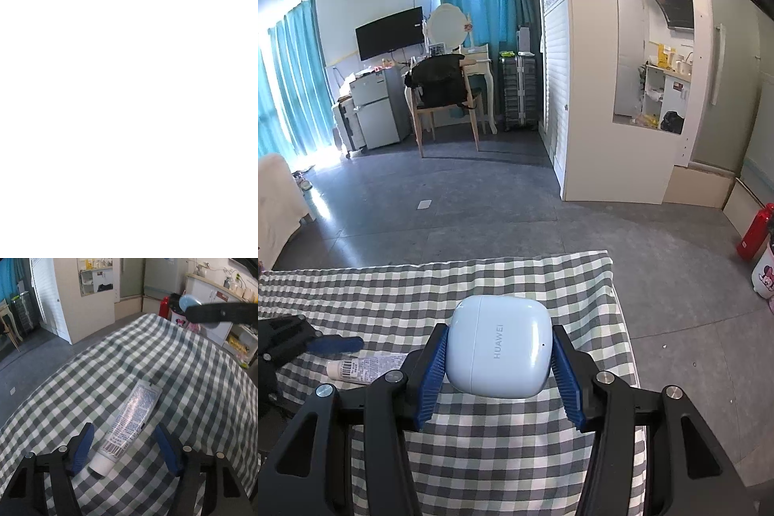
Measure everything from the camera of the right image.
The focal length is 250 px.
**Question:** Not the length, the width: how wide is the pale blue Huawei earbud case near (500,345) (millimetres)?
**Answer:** 46

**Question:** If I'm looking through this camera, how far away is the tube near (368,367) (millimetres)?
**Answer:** 186

